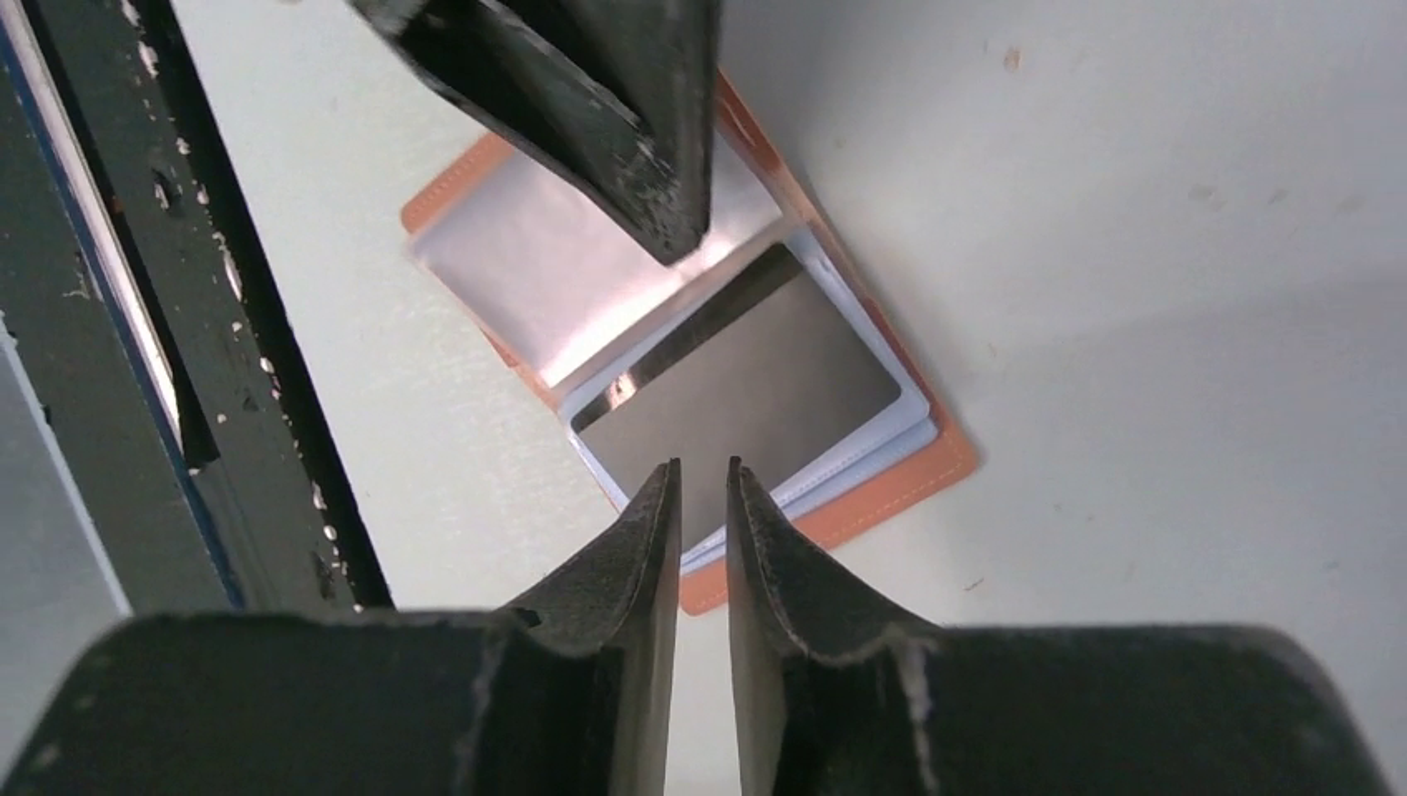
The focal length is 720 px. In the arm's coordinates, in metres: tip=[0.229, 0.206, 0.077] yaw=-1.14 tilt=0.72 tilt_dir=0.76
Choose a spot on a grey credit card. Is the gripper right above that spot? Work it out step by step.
Grey credit card: pixel (759, 382)
Spot straight below the gripper: (759, 413)
Gap right in the picture ~ 0.000 m
Gap up in the picture ~ 0.010 m
Picture right, in the arm's axes = (cos(yaw), sin(yaw)) = (cos(-1.14), sin(-1.14)) = (0.418, -0.909)
Picture up, in the arm's axes = (-sin(yaw), cos(yaw)) = (0.909, 0.418)
Move = gap right * picture right + gap up * picture up = 0.000 * (0.418, -0.909) + 0.010 * (0.909, 0.418) = (0.009, 0.004) m
Target = tip + move = (0.229, 0.206) + (0.009, 0.004) = (0.238, 0.210) m
Distance to move = sqrt(0.009**2 + 0.004**2) = 0.010 m
Lined up (within 0.02 m)? 0.010 < 0.02, so yes
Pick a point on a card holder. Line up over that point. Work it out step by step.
Card holder: pixel (837, 498)
Spot straight below the gripper: (759, 413)
Gap right in the picture ~ 0.023 m
Gap up in the picture ~ -0.027 m
Picture right, in the arm's axes = (cos(yaw), sin(yaw)) = (cos(-1.14), sin(-1.14)) = (0.418, -0.909)
Picture up, in the arm's axes = (-sin(yaw), cos(yaw)) = (0.909, 0.418)
Move = gap right * picture right + gap up * picture up = 0.023 * (0.418, -0.909) + (-0.027) * (0.909, 0.418) = (-0.015, -0.032) m
Target = tip + move = (0.229, 0.206) + (-0.015, -0.032) = (0.214, 0.174) m
Distance to move = sqrt((-0.015)**2 + (-0.032)**2) = 0.035 m
Lined up before the move (within 0.02 m)? 0.035 >= 0.02, so no
